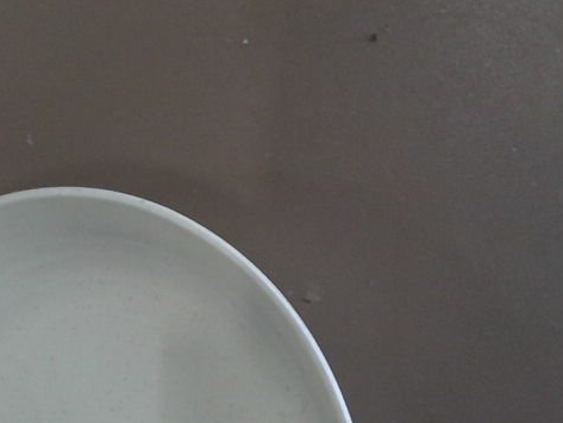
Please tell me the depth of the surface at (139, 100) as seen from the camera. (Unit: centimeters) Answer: 21.5 cm
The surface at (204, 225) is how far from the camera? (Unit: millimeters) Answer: 200 mm
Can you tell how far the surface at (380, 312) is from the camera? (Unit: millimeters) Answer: 181 mm
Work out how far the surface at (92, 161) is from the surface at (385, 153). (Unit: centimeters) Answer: 11.1 cm
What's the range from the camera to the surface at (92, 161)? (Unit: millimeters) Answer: 215 mm
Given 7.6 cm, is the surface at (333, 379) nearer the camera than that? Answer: no
